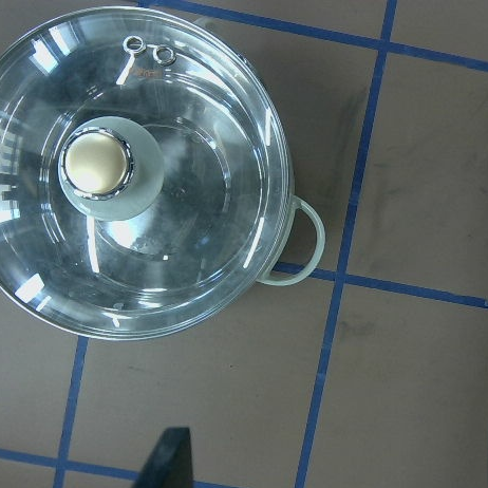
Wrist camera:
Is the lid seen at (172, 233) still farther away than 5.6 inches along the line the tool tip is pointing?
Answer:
Yes
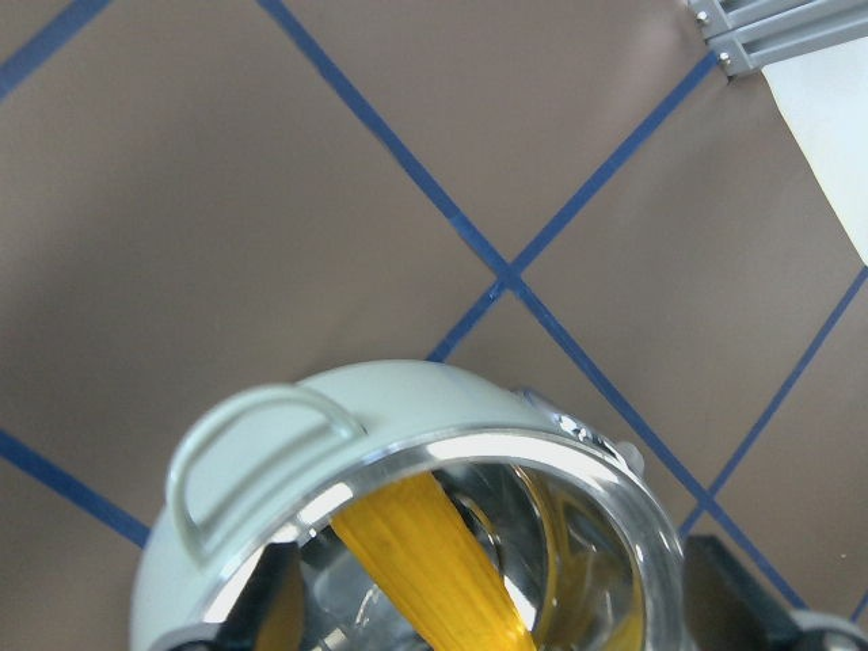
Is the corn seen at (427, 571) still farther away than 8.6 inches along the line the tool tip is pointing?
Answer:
No
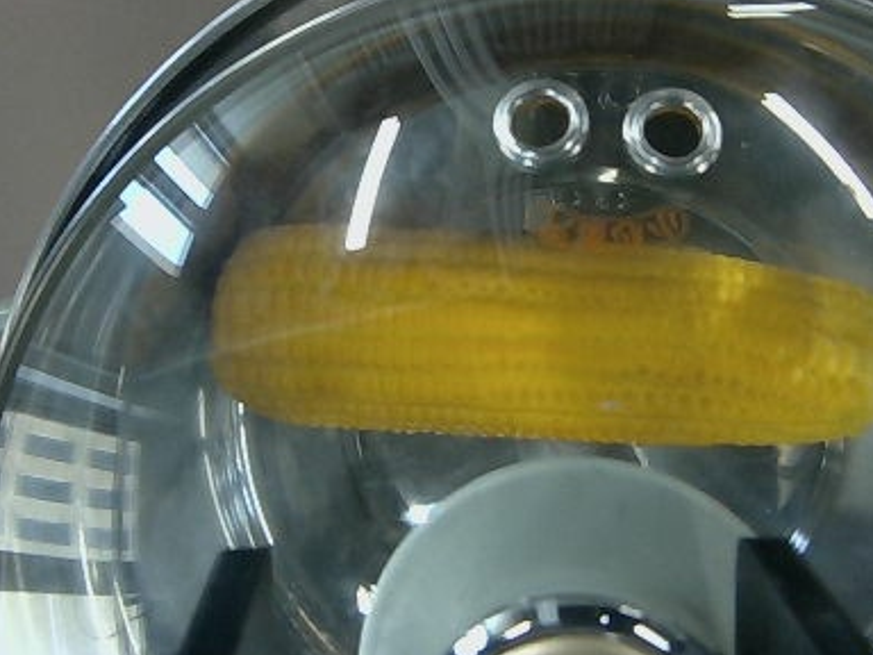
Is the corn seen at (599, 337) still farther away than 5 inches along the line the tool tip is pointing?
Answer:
No
